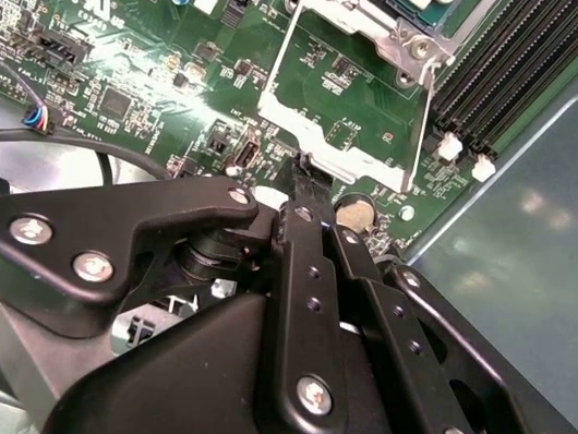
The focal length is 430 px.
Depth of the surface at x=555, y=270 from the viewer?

Roughly 7.3 in.

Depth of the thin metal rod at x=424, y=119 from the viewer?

Roughly 7.4 in.

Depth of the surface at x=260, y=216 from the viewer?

Roughly 5.0 in.

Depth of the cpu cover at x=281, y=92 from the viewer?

Roughly 7.2 in.

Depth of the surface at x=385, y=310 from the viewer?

Roughly 3.7 in.

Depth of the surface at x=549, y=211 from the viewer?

Roughly 6.9 in.

